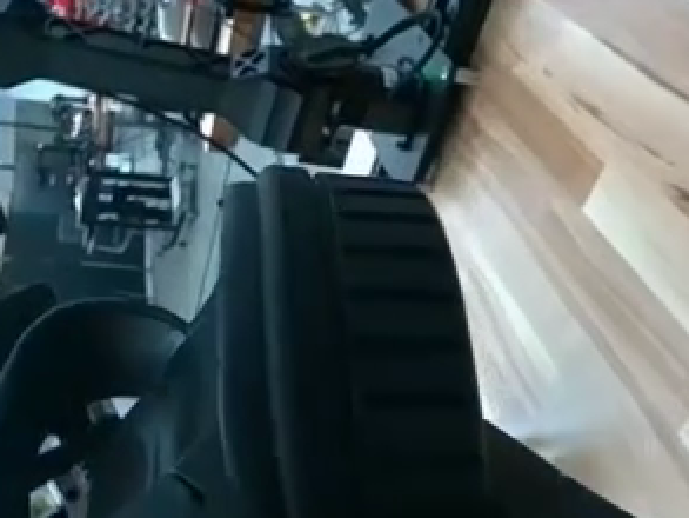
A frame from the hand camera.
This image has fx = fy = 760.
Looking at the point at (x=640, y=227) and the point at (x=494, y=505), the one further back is the point at (x=640, y=227).
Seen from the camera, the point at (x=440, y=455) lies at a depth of 69 millimetres.
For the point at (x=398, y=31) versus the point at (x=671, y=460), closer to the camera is the point at (x=671, y=460).
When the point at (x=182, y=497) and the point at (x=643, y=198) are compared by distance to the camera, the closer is the point at (x=182, y=497).
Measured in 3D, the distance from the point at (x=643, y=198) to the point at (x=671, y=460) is 146 millimetres.
